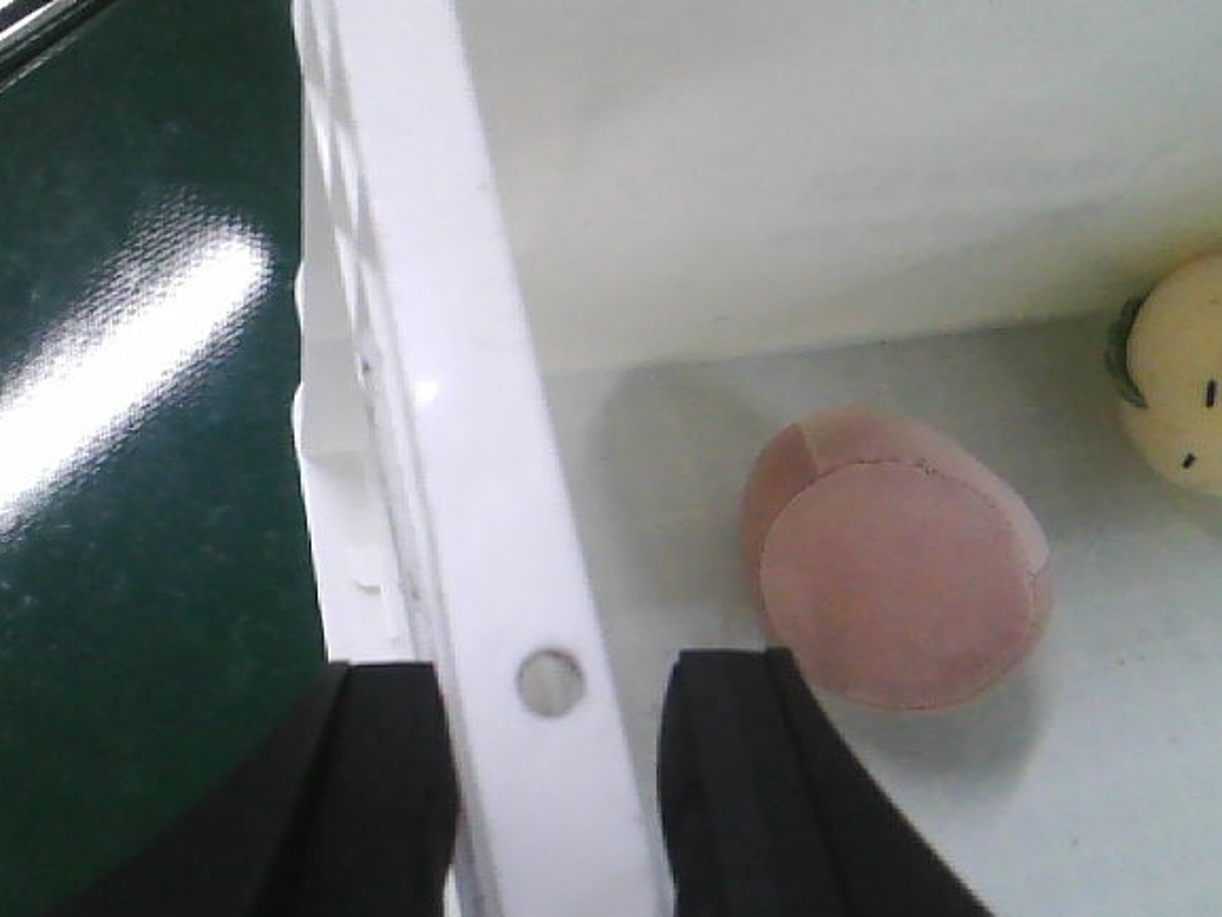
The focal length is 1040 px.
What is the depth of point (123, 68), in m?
0.436
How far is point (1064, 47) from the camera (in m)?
0.205
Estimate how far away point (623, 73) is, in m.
0.179
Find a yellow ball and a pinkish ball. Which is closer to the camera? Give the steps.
Yellow ball: pixel (1182, 358), depth ≈ 34.4 cm
Pinkish ball: pixel (894, 555), depth ≈ 29.7 cm
Compare the depths: 29.7 < 34.4
Closer to the camera: pinkish ball
